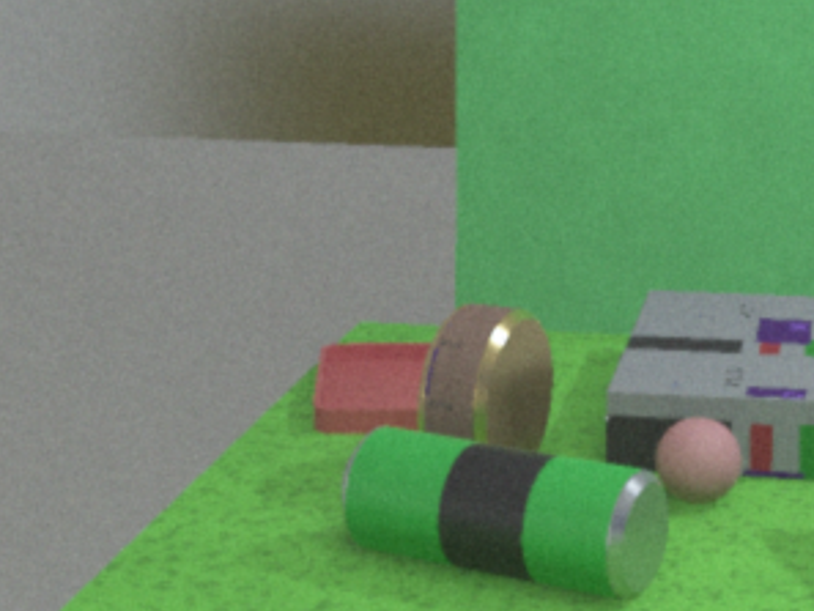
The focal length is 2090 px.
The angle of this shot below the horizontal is 14°.
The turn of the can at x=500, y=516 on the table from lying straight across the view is 32°.
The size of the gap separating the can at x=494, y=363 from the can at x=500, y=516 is 3.3 cm.
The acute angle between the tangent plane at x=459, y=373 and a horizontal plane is 62°.
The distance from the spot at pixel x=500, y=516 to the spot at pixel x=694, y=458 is 13.3 cm.
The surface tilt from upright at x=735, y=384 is 89°.
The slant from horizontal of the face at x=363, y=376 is 0°.
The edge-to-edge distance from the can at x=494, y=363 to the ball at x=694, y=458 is 6.6 cm.
